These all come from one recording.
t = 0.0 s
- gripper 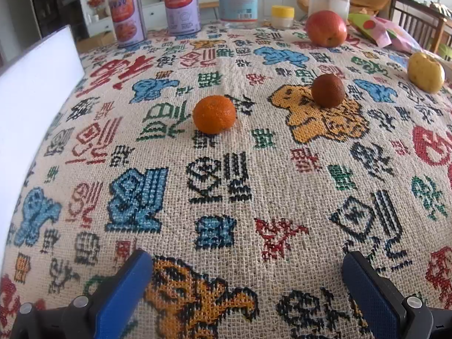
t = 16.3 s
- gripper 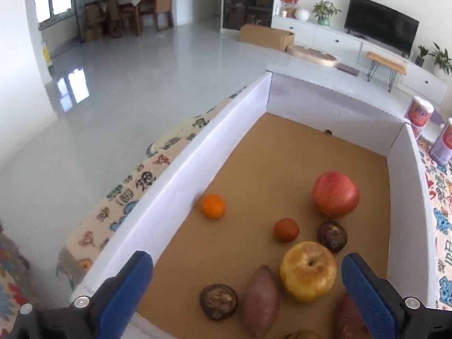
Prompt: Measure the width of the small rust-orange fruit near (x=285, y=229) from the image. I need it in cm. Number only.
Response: 3.3

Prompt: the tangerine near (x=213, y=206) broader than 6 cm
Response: no

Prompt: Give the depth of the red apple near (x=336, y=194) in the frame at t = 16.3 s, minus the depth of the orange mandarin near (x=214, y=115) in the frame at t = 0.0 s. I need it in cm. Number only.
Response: 13.0

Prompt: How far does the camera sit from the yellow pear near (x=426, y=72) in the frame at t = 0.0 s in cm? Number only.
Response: 21.9

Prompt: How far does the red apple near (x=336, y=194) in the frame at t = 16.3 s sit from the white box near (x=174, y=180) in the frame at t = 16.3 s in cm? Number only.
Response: 20.0

